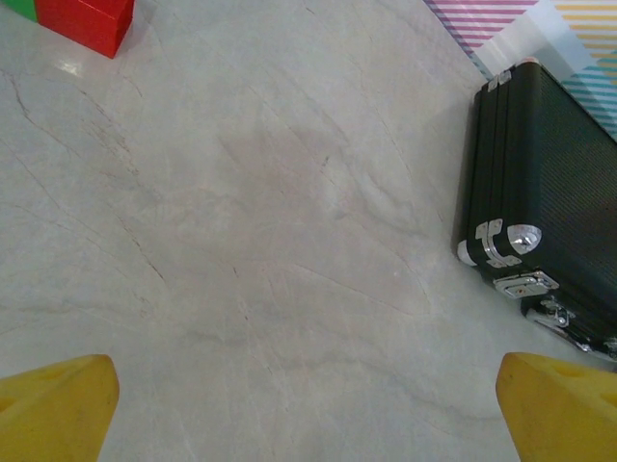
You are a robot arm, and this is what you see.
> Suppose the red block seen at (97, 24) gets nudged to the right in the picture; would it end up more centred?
Yes
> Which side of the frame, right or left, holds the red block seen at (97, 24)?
Left
